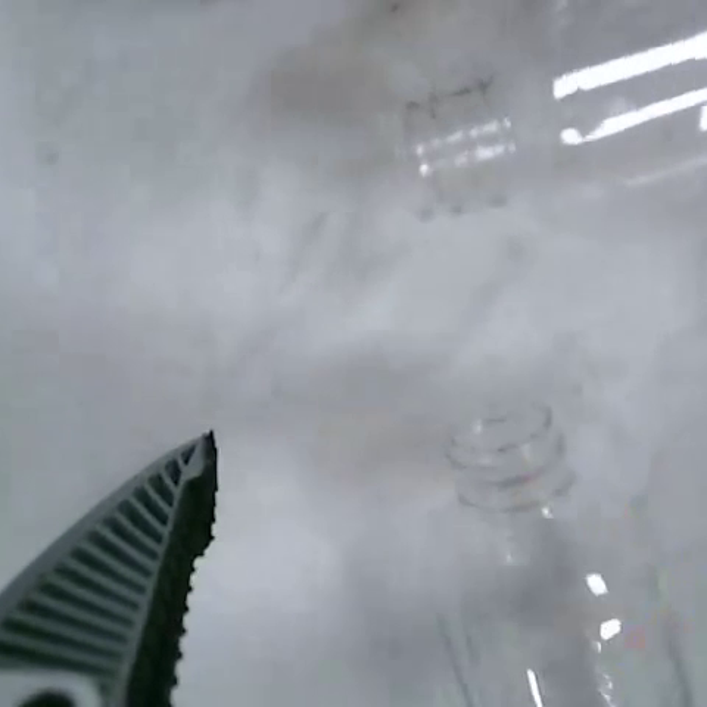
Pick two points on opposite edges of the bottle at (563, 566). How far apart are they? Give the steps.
Physical size ≈ 4.1 cm
Opposite edges: (457, 592), (646, 546)
Apparent size = √((646 − 457)² + (592 − 546)²) = 195 px
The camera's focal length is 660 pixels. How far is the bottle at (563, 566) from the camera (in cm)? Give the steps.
Depth = focal length × physical size / apparent size = 660 × 4.1 / 195 = 13.9 cm
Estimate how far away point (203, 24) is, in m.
0.119
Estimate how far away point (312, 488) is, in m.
0.140
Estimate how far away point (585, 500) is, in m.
0.139
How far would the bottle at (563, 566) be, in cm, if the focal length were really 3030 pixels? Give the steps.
Depth = focal length × physical size / apparent size = 3030 × 4.1 / 195 = 63.7 cm
